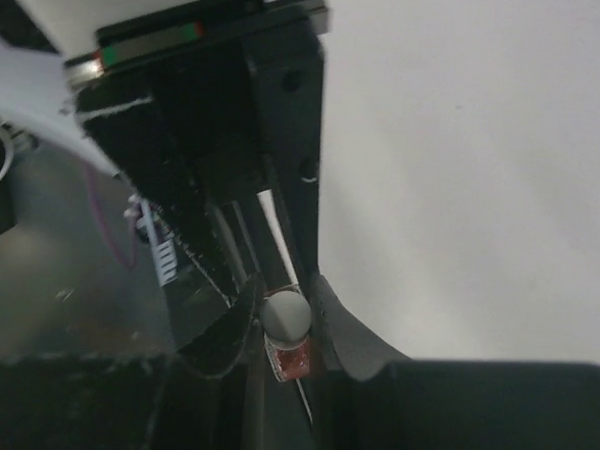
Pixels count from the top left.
Q: How far does the camera sit from the surface at column 154, row 198?
Options: 0.062m | 0.127m
A: 0.127m
Q: Compared with the surface at column 158, row 111, is the surface at column 237, row 188 closer to the camera?
Options: No | Yes
A: No
Q: So how far away from us is the surface at column 379, row 146 in this picture?
Options: 0.933m | 1.742m | 0.499m | 0.267m
A: 0.499m
Q: From this vantage point, how far off is the surface at column 327, row 255?
Options: 0.471m | 0.119m | 0.237m
A: 0.471m
Q: Less than 0.3m between the lens and the surface at column 490, row 134?
Options: Yes | No
A: No
